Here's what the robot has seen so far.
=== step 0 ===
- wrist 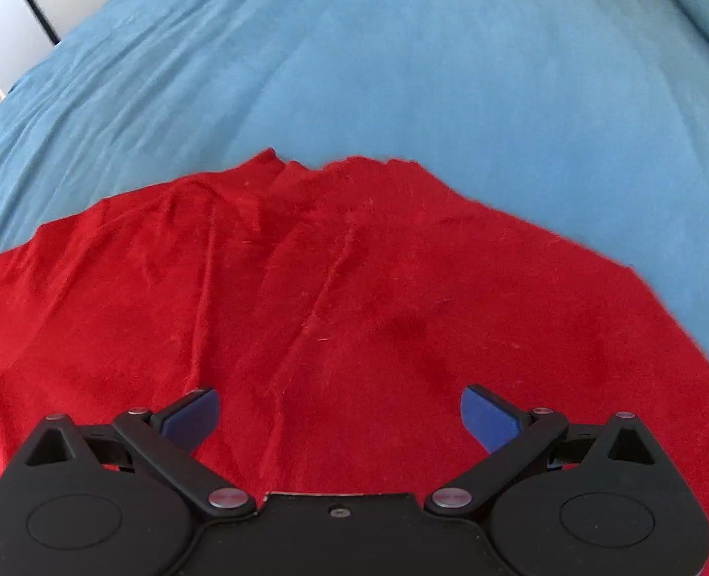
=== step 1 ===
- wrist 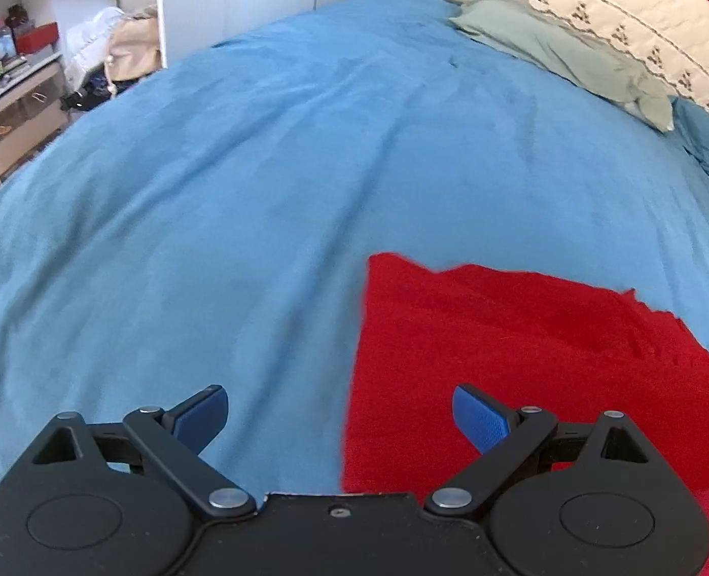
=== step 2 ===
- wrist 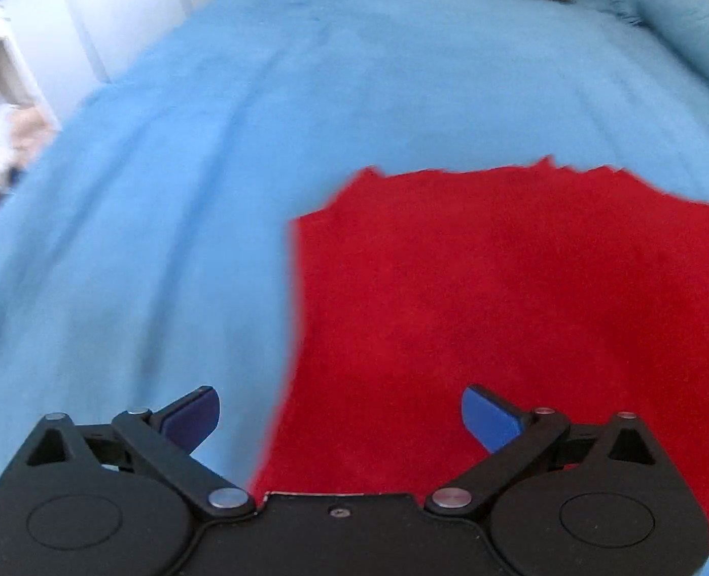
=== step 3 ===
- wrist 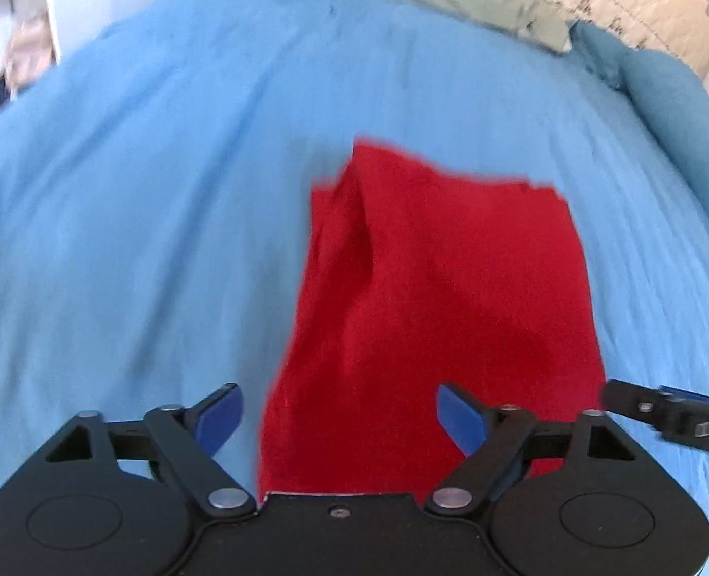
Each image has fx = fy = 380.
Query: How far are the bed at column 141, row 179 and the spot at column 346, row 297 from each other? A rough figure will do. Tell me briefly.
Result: Straight line: 7 inches.
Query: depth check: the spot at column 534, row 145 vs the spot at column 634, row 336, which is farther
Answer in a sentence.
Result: The spot at column 534, row 145 is farther.
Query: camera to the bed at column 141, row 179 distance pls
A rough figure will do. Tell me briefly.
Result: Close to 10 inches.
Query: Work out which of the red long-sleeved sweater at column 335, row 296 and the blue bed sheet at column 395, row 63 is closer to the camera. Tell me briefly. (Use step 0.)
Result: The red long-sleeved sweater, by the look of it.
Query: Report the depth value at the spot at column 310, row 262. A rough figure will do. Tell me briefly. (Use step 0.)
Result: Maybe 7 inches.
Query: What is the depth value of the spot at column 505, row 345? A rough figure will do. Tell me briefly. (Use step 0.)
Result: Looks like 6 inches.
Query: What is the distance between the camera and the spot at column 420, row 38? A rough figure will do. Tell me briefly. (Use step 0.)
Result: About 11 inches.
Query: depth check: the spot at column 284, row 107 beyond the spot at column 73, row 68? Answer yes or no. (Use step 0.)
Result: no
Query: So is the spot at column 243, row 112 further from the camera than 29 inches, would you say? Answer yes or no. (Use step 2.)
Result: no
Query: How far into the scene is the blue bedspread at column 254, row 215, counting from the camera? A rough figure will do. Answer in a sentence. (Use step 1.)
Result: Its depth is about 10 inches.
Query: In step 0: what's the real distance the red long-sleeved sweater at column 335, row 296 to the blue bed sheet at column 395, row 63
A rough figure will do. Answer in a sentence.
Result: They're about 8 inches apart.
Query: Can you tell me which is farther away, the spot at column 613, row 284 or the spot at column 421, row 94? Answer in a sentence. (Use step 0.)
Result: The more distant is the spot at column 421, row 94.
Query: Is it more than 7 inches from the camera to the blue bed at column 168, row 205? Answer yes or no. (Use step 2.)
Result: yes
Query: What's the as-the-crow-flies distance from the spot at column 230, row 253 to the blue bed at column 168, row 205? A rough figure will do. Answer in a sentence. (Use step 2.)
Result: It comes to 3 inches.
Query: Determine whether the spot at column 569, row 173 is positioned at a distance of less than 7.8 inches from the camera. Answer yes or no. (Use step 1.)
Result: no
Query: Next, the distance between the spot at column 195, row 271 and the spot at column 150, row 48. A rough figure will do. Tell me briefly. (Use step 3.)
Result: Approximately 14 inches.
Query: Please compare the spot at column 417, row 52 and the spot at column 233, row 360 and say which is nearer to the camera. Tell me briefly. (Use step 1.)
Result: Looks like the spot at column 233, row 360.
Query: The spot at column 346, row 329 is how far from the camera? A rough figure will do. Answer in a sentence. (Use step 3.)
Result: The spot at column 346, row 329 sits about 8 inches away.
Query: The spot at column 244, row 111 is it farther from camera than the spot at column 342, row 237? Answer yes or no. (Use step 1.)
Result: yes
